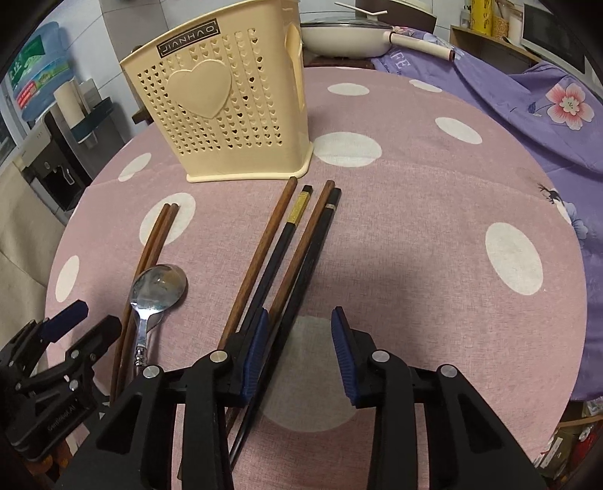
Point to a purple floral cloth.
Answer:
(528, 97)

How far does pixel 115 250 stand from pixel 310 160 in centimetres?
22.6

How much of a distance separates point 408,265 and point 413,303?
0.087 ft

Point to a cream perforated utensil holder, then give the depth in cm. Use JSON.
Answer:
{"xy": [226, 110], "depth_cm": 14.5}

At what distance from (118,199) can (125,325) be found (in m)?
0.200

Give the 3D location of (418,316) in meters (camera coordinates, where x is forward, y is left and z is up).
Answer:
(0.123, -0.070, -0.038)

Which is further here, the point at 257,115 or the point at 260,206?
the point at 260,206

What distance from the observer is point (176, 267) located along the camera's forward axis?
0.163 m

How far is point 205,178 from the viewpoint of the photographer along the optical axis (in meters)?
0.213

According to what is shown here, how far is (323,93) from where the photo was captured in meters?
0.312

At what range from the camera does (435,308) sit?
12.3cm

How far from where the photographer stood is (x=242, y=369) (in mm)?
74

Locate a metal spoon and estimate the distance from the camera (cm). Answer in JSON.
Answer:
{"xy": [157, 290], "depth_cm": 14.3}

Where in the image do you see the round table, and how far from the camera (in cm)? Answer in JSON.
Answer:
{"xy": [452, 210], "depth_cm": 15.9}

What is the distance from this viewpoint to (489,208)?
0.512ft

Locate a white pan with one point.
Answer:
(349, 35)

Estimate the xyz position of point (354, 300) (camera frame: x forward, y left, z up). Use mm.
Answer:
(135, -32, -28)

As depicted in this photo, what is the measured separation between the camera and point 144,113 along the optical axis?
1.756 ft

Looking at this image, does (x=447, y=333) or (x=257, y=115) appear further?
(x=257, y=115)

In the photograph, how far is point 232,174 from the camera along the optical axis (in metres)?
0.207

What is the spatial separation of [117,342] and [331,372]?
0.534 feet

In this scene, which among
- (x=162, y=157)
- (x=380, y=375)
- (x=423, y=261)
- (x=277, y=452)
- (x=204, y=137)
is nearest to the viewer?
(x=380, y=375)
